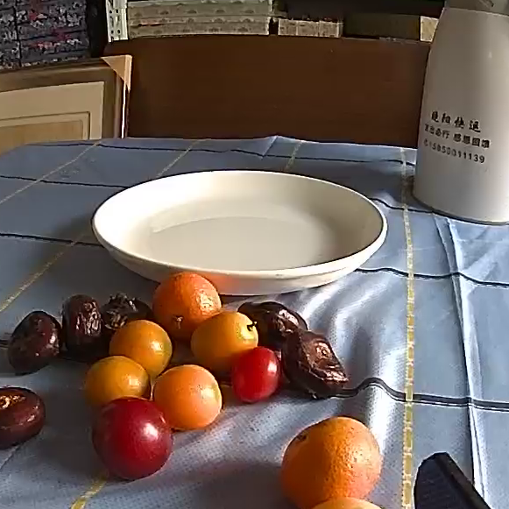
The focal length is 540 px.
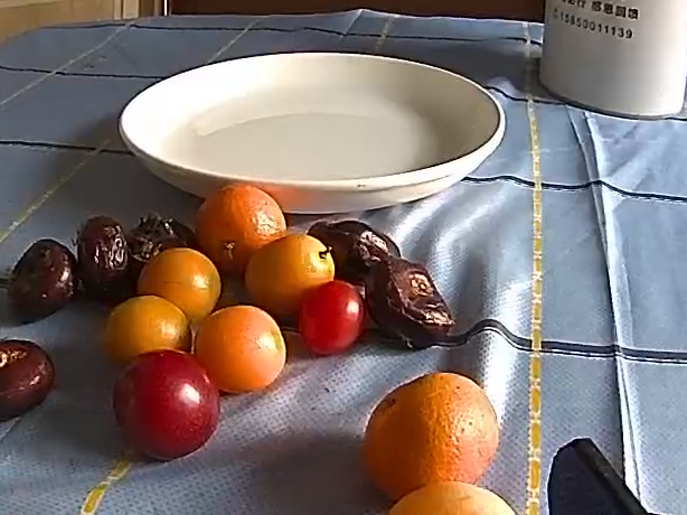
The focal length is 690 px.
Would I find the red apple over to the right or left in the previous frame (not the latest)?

Left.

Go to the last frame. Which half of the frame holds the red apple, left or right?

Left.

